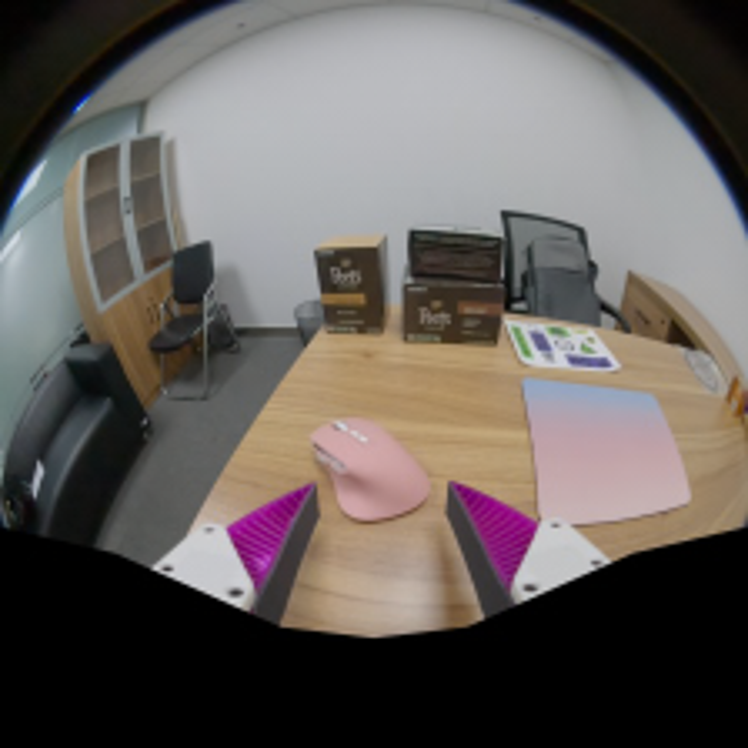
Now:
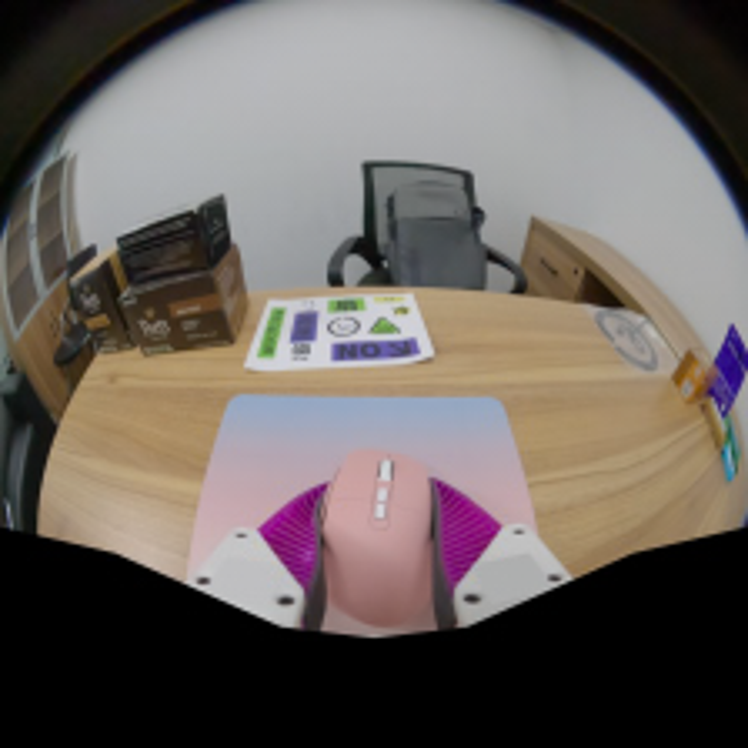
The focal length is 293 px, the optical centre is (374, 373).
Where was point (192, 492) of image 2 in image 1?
[521, 438]
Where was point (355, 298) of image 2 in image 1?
[560, 327]
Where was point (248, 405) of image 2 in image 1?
[536, 385]
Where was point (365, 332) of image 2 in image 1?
[578, 350]
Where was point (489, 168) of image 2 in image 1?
[591, 223]
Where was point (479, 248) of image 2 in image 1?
[594, 299]
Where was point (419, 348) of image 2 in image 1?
[611, 363]
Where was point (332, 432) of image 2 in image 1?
[591, 403]
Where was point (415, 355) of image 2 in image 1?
[611, 367]
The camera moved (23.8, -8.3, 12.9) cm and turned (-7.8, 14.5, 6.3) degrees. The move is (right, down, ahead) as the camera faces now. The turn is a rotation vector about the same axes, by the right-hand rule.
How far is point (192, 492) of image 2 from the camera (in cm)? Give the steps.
Match in image 1: (521, 438)
Lens distortion: too large to triangulate
Estimated depth ≈ 19.2 cm
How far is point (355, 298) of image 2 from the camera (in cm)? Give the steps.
Match in image 1: (560, 327)
Lens distortion: too large to triangulate
Estimated depth ≈ 39.5 cm
